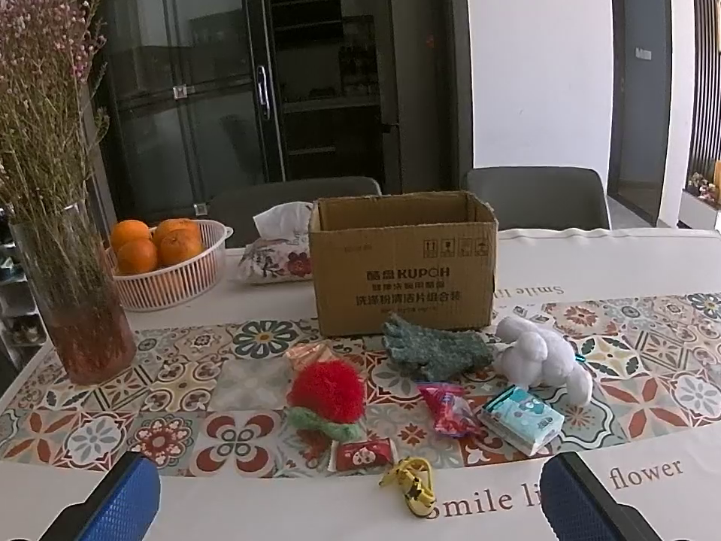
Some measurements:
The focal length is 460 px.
Q: When you look at this picture and think about how far things are from the camera, which would you say is nearer, the red pompom or the cardboard box at pixel <415, 256>?
A: the red pompom
Q: How much is the width of the red pompom?
A: 7.0 cm
Q: Work out how far the tissue box at pixel <515, 415> is from the camera's viewpoint.
A: 42.9 cm
